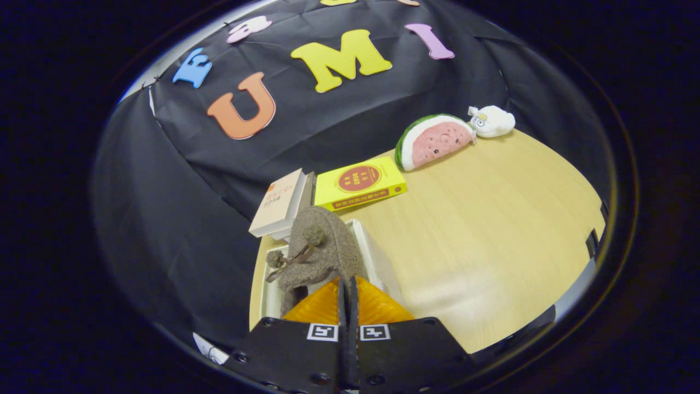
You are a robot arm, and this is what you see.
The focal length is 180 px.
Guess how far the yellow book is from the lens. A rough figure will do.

51 centimetres

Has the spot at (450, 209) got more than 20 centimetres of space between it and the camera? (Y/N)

Y

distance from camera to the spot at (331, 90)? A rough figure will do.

59 centimetres

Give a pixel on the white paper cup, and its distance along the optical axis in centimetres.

I don't see the white paper cup anywhere in the frame.

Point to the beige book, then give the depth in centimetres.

(279, 205), 51 centimetres

